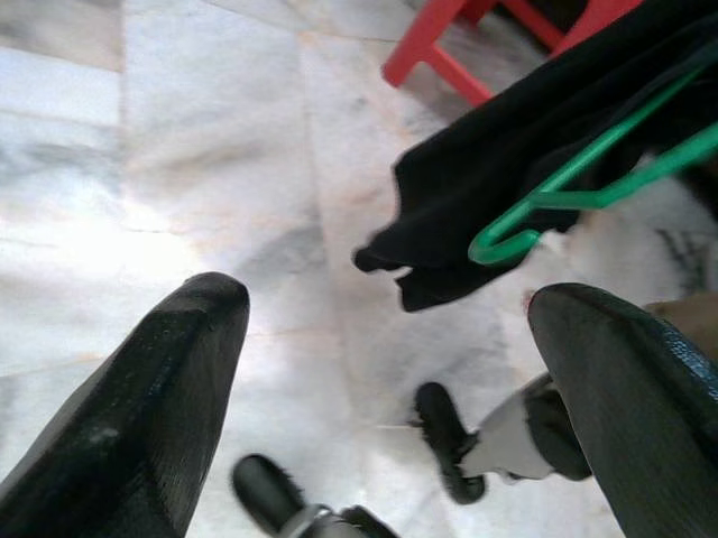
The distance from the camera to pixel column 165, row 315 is 7.2 centimeters.
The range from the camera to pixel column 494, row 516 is 68.1 centimeters.
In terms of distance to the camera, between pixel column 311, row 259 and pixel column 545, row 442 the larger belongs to pixel column 311, row 259.
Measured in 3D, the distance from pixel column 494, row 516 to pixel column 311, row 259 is 48.2 centimeters.
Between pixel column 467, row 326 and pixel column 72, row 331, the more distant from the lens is pixel column 467, row 326.
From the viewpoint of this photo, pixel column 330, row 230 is 76.8 centimeters away.
